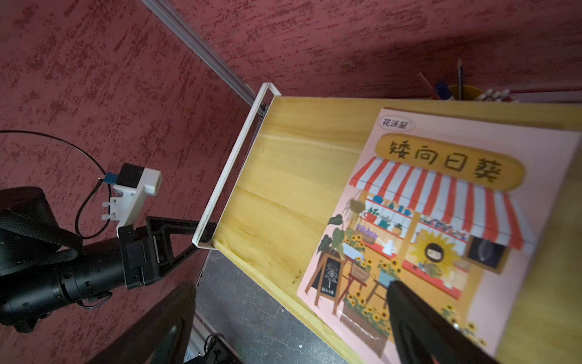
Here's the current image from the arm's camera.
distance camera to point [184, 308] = 0.088 m
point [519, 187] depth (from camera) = 0.122 m
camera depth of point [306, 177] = 0.208 m
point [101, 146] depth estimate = 0.497 m
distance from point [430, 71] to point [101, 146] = 0.785 m
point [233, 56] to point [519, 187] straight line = 0.710 m
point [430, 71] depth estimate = 0.451 m
